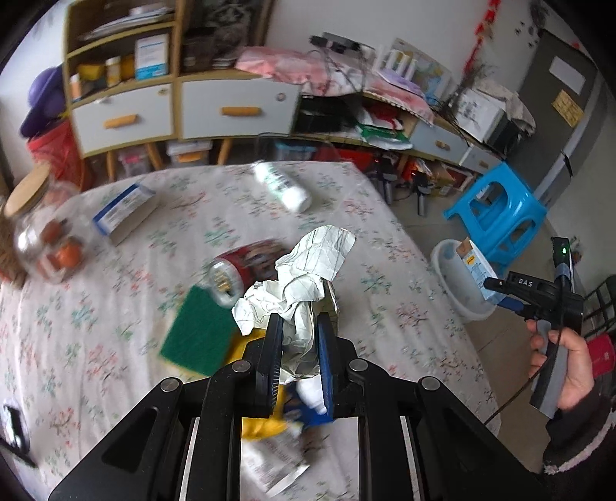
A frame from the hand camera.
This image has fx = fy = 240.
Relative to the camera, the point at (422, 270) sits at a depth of 14 inches.
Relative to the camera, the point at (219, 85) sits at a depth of 20 inches.
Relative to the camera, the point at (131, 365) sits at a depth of 7 inches.
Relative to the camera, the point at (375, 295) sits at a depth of 12 inches.
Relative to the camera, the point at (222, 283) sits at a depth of 8 inches.
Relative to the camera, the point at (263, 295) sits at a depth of 5 inches.
